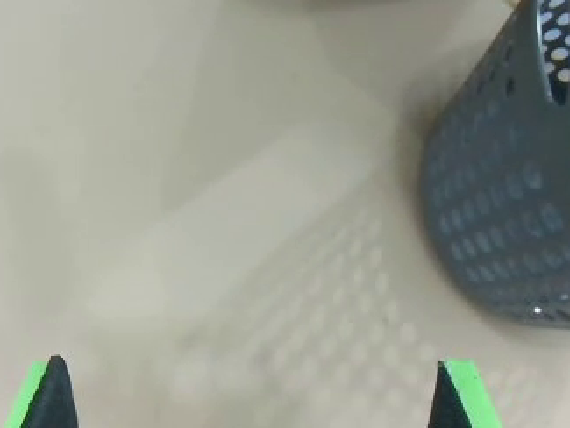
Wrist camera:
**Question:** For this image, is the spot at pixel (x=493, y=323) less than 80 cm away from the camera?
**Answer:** yes

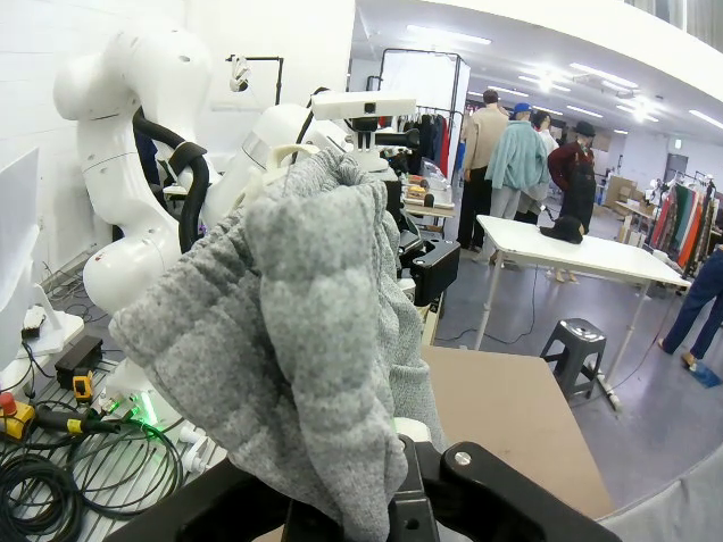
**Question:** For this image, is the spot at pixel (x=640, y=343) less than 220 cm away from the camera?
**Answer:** no

